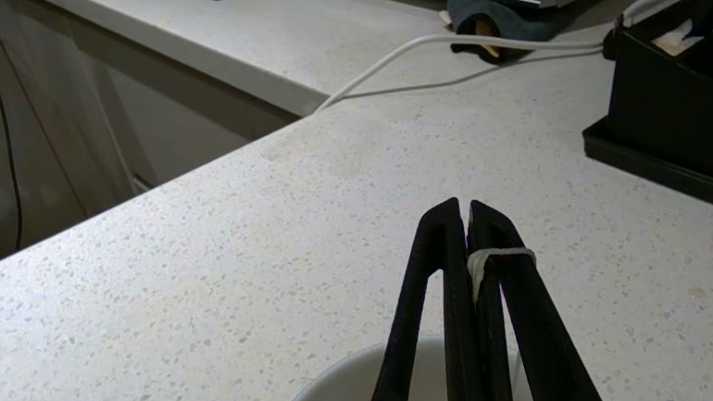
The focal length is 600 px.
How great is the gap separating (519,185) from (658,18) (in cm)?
14.5

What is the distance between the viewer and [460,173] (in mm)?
437

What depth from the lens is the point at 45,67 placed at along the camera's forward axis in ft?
4.680

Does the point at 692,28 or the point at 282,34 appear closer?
the point at 692,28

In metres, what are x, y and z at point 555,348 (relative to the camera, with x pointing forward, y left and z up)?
(0.089, -0.031, -0.023)

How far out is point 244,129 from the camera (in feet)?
2.610

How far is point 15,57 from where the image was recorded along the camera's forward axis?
4.728ft

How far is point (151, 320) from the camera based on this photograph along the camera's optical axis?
350 mm

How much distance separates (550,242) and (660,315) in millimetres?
81

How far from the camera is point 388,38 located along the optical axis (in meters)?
0.675

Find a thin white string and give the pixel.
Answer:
(478,264)

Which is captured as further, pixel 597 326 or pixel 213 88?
pixel 213 88

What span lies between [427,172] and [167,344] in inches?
8.39

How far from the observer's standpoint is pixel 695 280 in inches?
12.59

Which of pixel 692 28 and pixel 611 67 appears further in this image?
pixel 611 67

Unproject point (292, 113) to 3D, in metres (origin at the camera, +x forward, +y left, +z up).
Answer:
(0.681, 0.067, 0.093)

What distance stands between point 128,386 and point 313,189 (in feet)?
0.615

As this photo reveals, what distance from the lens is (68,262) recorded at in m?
0.406
